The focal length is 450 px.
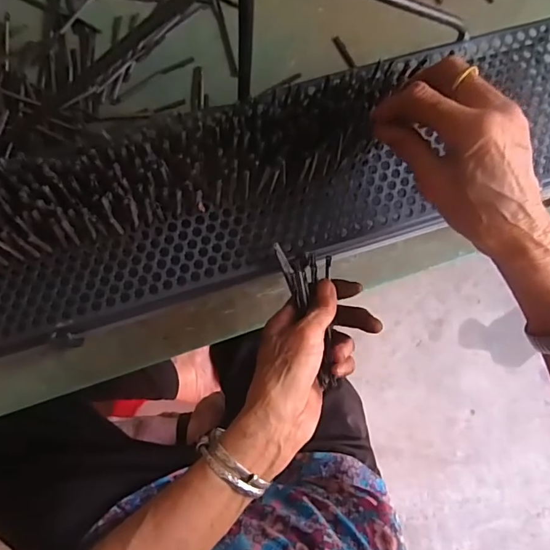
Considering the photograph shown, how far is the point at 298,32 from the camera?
515 millimetres

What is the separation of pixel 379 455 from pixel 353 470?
61.3 cm

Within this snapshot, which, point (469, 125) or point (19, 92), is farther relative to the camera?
point (19, 92)

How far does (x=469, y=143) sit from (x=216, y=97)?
28.9 cm

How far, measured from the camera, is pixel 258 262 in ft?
1.248

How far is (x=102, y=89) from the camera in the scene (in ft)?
1.547

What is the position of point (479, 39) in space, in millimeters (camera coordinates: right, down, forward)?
(182, -209, 429)

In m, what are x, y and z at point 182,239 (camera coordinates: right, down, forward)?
(-0.076, -0.028, 0.373)

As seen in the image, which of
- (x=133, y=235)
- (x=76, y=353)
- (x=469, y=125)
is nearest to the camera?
(x=469, y=125)

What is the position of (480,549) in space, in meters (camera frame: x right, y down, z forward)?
(0.481, 0.646, 1.038)

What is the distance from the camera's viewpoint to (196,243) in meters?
0.376

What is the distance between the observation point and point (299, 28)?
1.693 ft

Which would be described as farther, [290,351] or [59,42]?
[59,42]

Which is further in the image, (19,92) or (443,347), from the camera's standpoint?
(443,347)

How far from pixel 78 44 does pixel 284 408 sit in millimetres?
422

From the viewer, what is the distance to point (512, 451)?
109.2 cm

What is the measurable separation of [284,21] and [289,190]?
0.238m

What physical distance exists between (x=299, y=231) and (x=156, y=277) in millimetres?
125

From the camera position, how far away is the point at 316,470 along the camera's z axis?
0.456 m

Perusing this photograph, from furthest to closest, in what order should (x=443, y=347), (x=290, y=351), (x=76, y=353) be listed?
1. (x=443, y=347)
2. (x=76, y=353)
3. (x=290, y=351)

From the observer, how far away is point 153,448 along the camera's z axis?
545mm

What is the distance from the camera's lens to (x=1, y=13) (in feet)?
1.532

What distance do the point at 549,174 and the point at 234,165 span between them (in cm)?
29.4
